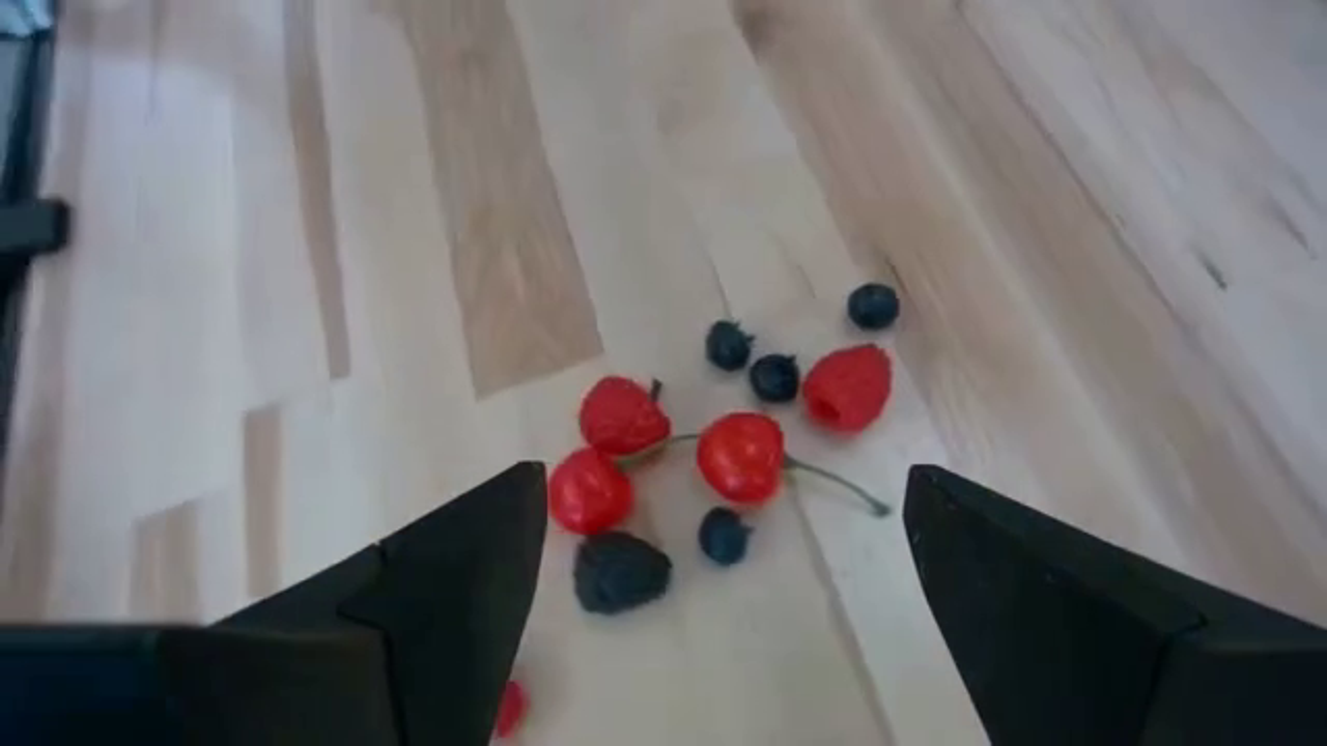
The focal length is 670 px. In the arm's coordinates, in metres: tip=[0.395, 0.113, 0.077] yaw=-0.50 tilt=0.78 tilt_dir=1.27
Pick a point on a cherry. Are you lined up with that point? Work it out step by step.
Cherry: pixel (739, 450)
Going straight down, the gripper lands at: (766, 561)
Gap right in the image ≈ -0.005 m
Gap up in the image ≈ 0.027 m
Image right, in the arm's axes = (cos(yaw), sin(yaw)) = (cos(-0.50), sin(-0.50)) = (0.878, -0.479)
Image up, in the arm's axes = (-sin(yaw), cos(yaw)) = (0.479, 0.878)
Move = gap right · image right + gap up · image up = -0.005 · (0.878, -0.479) + 0.027 · (0.479, 0.878) = (0.009, 0.026) m
New position = tip + move = (0.395, 0.113) + (0.009, 0.026) = (0.404, 0.139) m
Distance to move = √(0.009² + 0.026²) = 0.028 m
Lined up (within 0.02 m)? 0.028 ≥ 0.02, so no
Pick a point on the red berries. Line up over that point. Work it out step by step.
Red berries: pixel (623, 415)
Going straight down, the gripper lands at: (766, 561)
Gap right in the image ≈ -0.038 m
Gap up in the image ≈ 0.040 m
Image right, in the arm's axes = (cos(yaw), sin(yaw)) = (cos(-0.50), sin(-0.50)) = (0.878, -0.479)
Image up, in the arm's axes = (-sin(yaw), cos(yaw)) = (0.479, 0.878)
Move = gap right · image right + gap up · image up = -0.038 · (0.878, -0.479) + 0.040 · (0.479, 0.878) = (-0.014, 0.053) m
New position = tip + move = (0.395, 0.113) + (-0.014, 0.053) = (0.381, 0.166) m
Distance to move = √((-0.014)² + 0.053²) = 0.055 m
Lined up before moving (within 0.02 m)? 0.055 ≥ 0.02, so no
